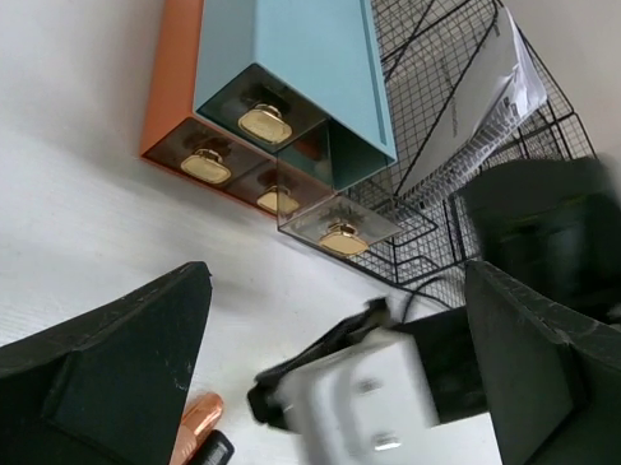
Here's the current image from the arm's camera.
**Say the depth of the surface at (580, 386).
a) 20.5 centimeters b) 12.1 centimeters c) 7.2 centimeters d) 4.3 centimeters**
c

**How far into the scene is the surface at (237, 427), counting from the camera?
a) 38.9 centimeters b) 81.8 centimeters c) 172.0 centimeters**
a

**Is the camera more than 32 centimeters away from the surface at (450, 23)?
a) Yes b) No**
a

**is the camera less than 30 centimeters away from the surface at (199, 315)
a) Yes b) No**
a

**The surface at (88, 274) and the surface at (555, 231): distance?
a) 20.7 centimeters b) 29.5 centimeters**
b

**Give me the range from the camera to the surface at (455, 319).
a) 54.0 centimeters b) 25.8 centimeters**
b

